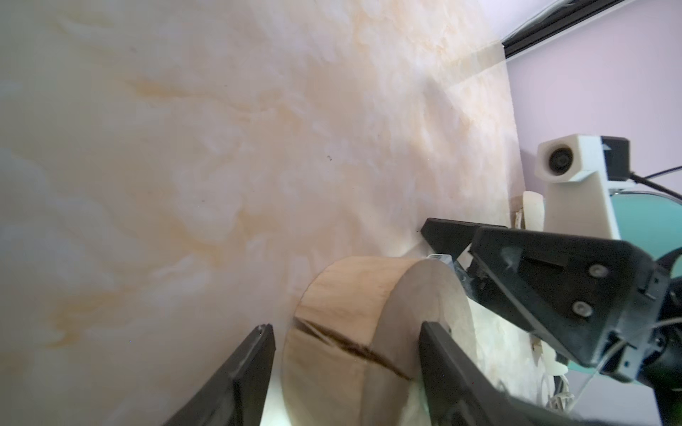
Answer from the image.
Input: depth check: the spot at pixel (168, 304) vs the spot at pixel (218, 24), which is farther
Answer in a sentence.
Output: It's the spot at pixel (218, 24).
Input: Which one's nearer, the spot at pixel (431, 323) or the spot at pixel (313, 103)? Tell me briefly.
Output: The spot at pixel (431, 323), by the look of it.
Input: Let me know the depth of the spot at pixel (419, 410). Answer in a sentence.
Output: The camera is 8.8 centimeters from the spot at pixel (419, 410).
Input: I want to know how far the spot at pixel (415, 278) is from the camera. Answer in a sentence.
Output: I'd estimate 9.9 centimeters.
